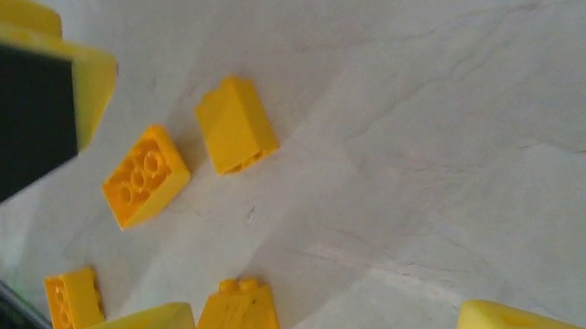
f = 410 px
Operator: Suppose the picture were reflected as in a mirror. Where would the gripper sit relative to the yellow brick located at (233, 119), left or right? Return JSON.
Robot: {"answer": "left"}
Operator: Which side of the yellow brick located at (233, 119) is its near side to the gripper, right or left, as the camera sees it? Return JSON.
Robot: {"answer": "right"}
